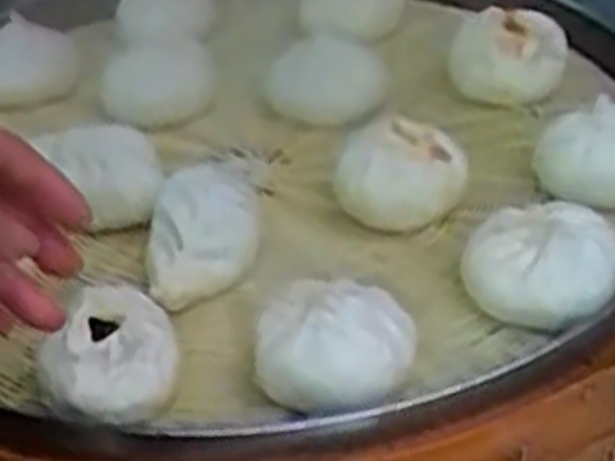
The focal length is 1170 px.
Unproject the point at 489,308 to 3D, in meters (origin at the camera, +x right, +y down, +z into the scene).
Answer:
(0.084, 0.036, 0.549)

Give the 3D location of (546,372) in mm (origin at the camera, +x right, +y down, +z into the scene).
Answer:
(98, 59, 490)

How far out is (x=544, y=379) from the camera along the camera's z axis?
48.8cm

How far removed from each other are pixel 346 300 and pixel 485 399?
0.07 meters

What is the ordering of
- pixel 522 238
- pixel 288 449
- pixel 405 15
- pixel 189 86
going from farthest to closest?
pixel 405 15 > pixel 189 86 > pixel 522 238 > pixel 288 449

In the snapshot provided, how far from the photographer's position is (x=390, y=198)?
617mm

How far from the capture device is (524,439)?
48.3 centimetres

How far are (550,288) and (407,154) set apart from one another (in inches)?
4.90

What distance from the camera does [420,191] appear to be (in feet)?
2.00

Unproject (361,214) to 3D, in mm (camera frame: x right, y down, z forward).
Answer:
(28, -8, 622)

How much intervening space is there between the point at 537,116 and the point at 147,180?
0.759 ft

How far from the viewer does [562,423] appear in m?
0.49

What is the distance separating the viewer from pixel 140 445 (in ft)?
1.55

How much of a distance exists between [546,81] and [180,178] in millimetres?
240

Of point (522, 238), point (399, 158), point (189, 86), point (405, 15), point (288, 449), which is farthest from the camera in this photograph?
point (405, 15)

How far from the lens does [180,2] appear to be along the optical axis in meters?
0.76

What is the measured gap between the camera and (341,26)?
2.556 ft

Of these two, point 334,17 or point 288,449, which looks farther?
point 334,17

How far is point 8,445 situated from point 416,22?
1.360 ft

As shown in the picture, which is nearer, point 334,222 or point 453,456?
point 453,456

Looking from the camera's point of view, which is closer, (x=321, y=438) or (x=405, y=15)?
(x=321, y=438)

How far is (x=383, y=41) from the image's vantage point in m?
0.78

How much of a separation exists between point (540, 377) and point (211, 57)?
31.9cm
